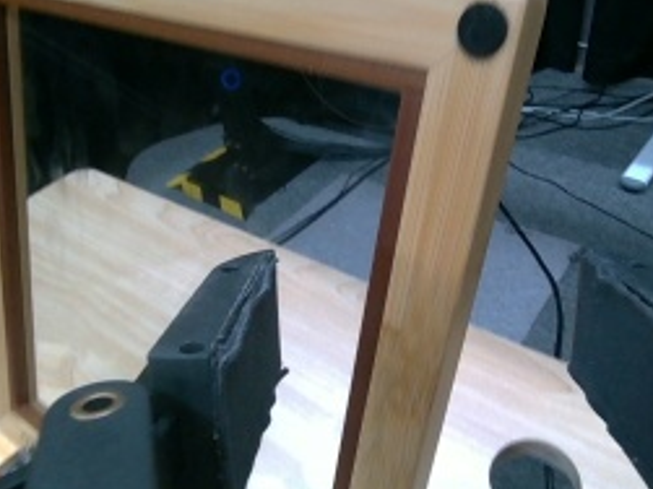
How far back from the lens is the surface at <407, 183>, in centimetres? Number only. 12.7
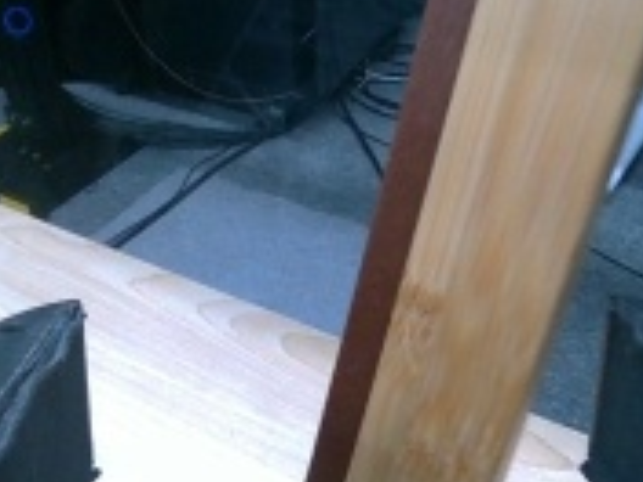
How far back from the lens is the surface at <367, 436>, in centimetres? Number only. 8.2
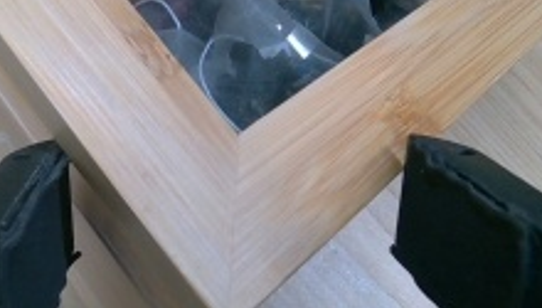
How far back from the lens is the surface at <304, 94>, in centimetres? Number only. 10.4
